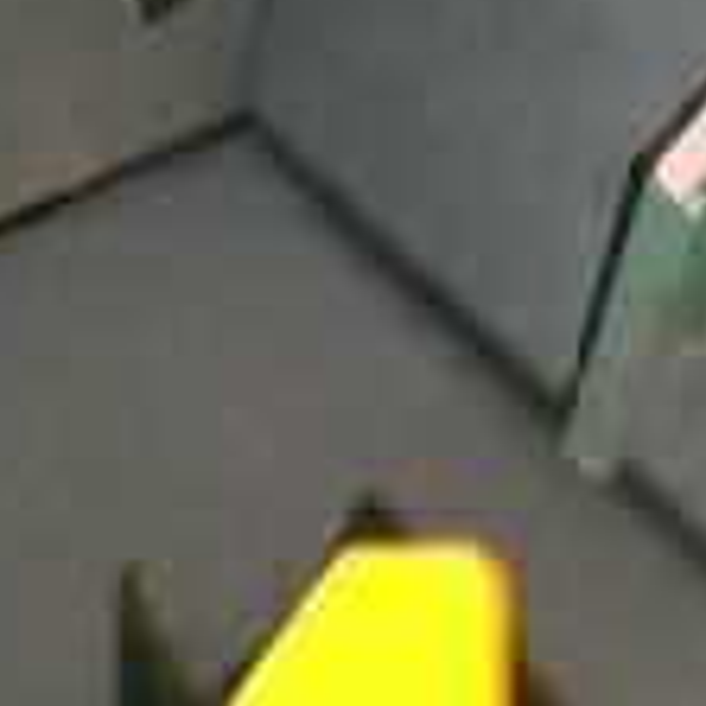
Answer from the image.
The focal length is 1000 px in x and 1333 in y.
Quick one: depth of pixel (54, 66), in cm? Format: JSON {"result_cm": 45.9}
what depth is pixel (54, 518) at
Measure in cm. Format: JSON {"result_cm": 35.4}
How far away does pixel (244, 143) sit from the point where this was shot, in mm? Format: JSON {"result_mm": 526}
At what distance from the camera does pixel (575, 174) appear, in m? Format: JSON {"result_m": 0.449}
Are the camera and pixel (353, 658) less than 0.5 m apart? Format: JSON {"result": true}
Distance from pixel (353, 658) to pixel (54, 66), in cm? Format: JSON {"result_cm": 31.6}
